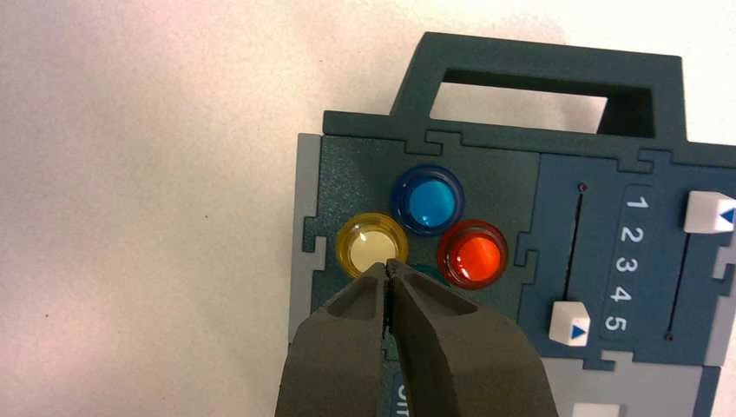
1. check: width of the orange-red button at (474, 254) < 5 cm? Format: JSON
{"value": true}
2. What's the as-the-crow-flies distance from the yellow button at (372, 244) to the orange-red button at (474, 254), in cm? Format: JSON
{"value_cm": 4.5}
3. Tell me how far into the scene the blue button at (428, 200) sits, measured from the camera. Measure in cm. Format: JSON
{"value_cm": 16.0}
